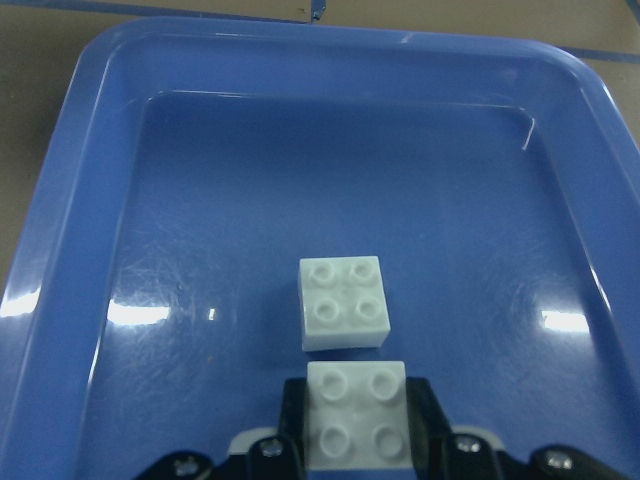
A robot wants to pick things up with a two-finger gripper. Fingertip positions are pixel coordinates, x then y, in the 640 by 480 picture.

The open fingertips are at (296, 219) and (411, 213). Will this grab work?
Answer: No

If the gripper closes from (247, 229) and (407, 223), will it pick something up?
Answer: No

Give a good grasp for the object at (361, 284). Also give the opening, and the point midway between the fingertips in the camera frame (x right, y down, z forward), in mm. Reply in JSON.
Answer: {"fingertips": [[271, 313], [402, 305]], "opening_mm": 54, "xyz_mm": [5, 30, 189]}

